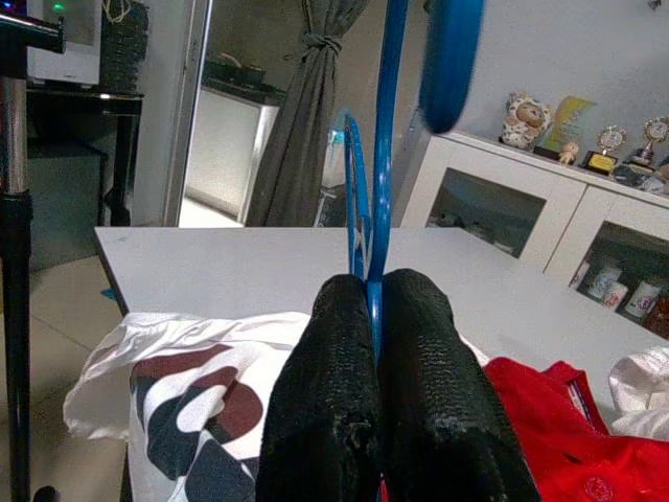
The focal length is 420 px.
Question: From this vantage point, how far off is the surface at (652,230)? Answer in a sentence.
Answer: It's 941mm away.

Question: Depth-wise, which is further back, the surface at (394,303) or the surface at (216,343)? Answer in a sentence.
Answer: The surface at (216,343) is deeper.

Question: The surface at (102,18) is how far from the camera? Tell me briefly.
Answer: Approximately 1268mm.

Question: Distance of the surface at (604,271) from the lens? Tell me briefly.
Answer: Approximately 1052mm.

